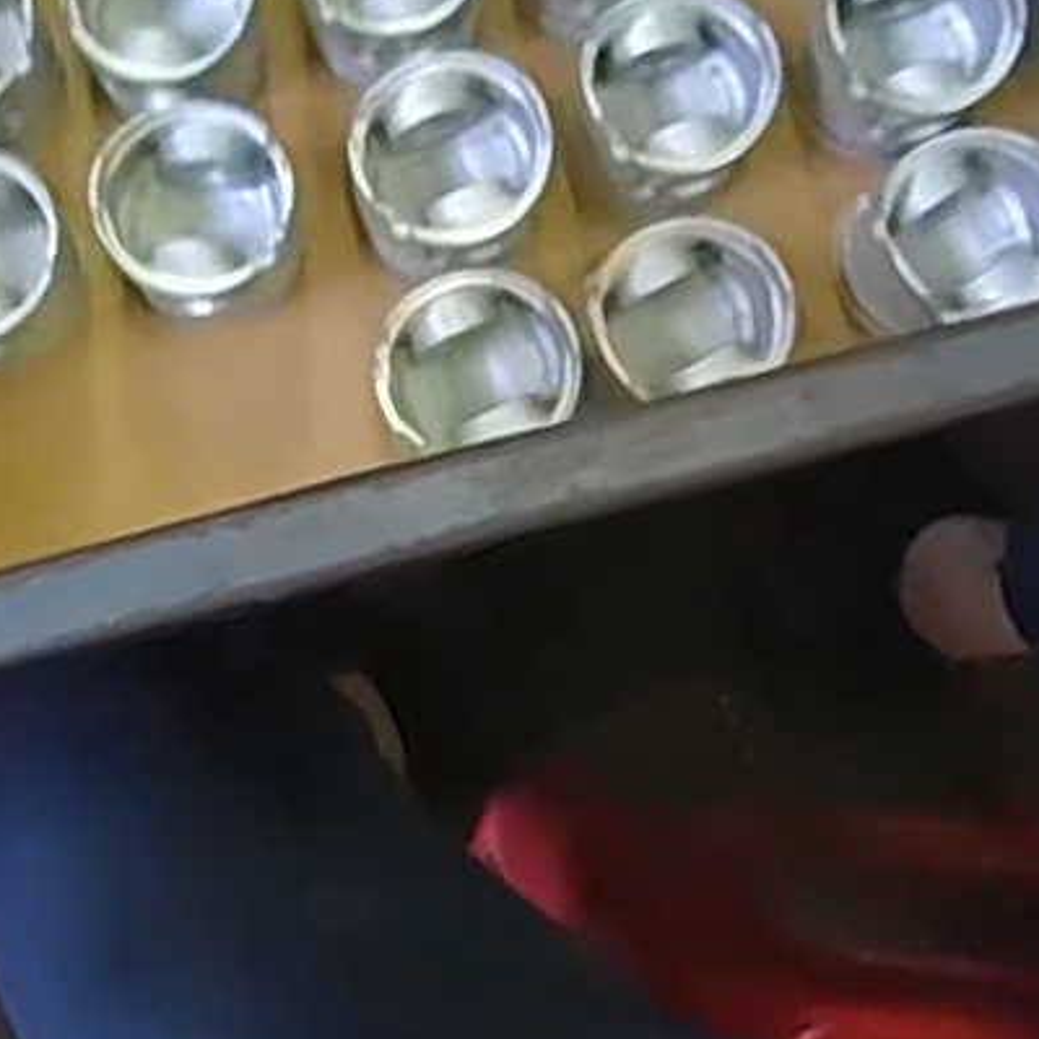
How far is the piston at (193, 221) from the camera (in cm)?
80.0
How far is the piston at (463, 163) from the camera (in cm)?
80.2
